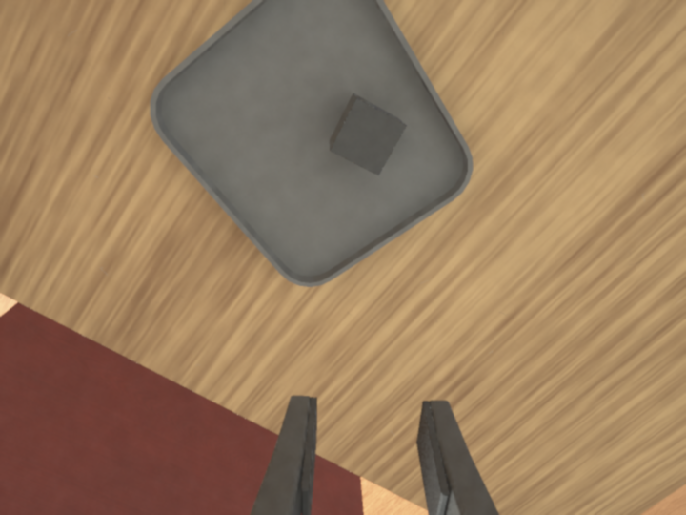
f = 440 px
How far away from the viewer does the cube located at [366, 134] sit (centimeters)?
about 23.2 cm
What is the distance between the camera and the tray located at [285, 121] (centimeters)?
about 25.7 cm
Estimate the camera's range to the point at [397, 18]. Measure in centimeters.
about 23.9 cm
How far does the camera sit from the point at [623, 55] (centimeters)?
about 25.2 cm
